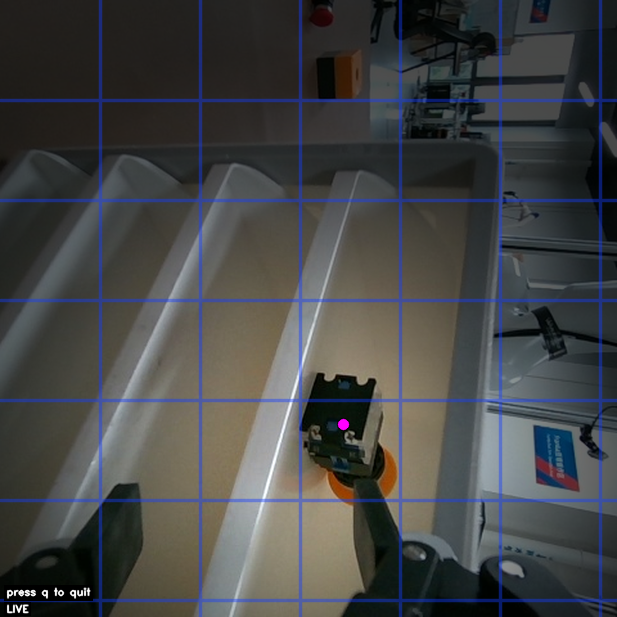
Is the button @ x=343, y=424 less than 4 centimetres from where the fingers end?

no

